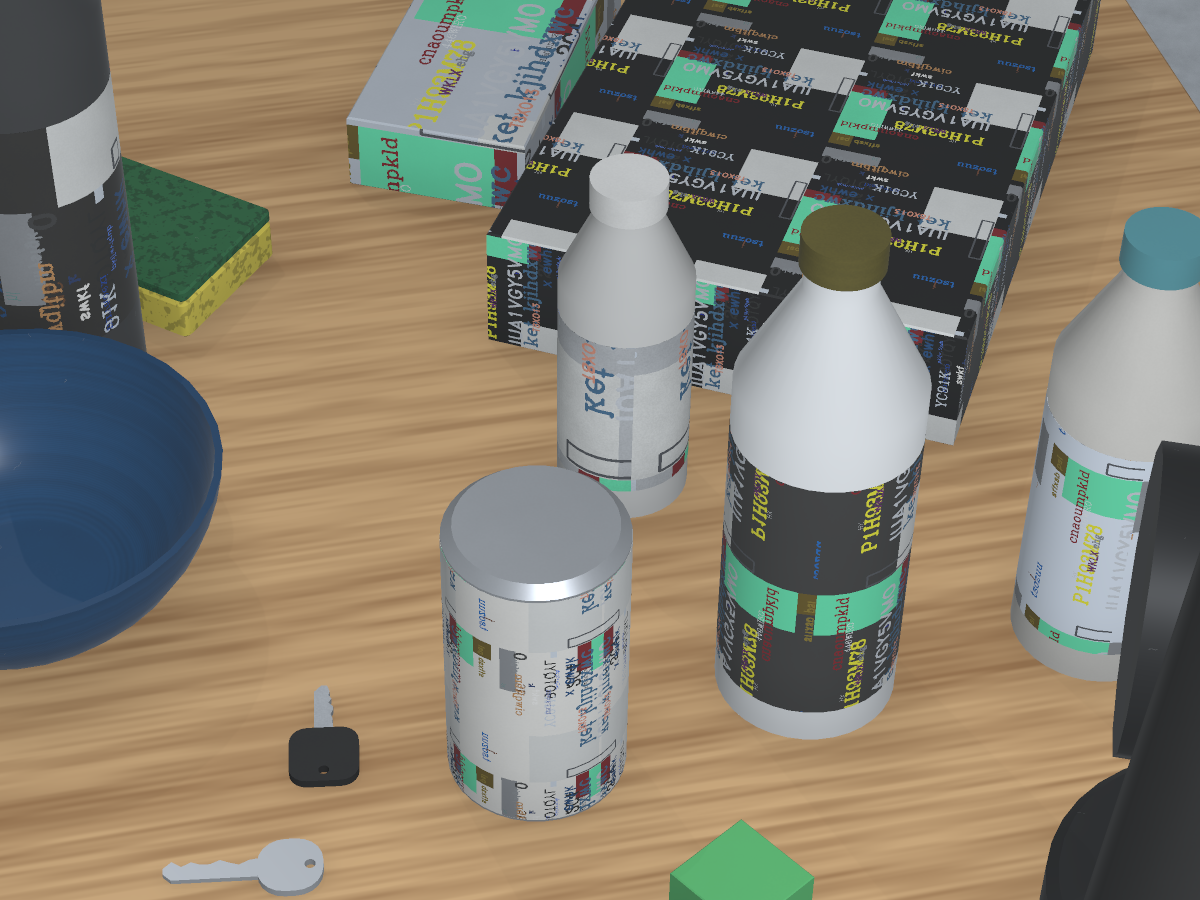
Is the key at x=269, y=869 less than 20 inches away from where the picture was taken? Nope
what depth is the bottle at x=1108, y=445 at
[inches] 38.0
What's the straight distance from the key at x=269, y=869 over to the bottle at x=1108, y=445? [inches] 13.1
